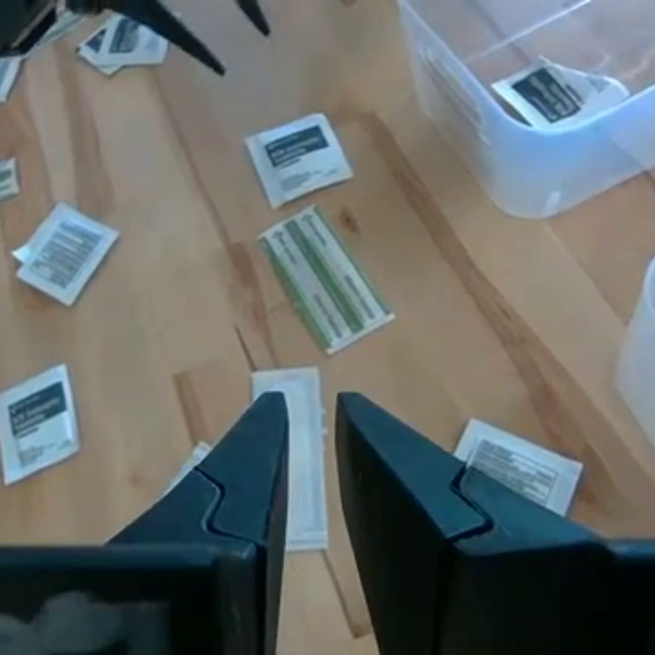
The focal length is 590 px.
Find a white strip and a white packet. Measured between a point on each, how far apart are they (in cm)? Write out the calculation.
White strip: at (312, 488), depth ≈ 28.6 cm
White packet: at (37, 419), depth ≈ 34.1 cm
Difference in the image plane ≈ 15.6 cm
Depth difference = 34.1 - 28.6 = 5.5 cm
Total distance = √(difference in the image plane² + depth difference²) = √(15.6² + 5.5²) = 16.5 cm
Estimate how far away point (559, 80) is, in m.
0.328
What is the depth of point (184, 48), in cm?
29.2
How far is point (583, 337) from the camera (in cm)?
28.2
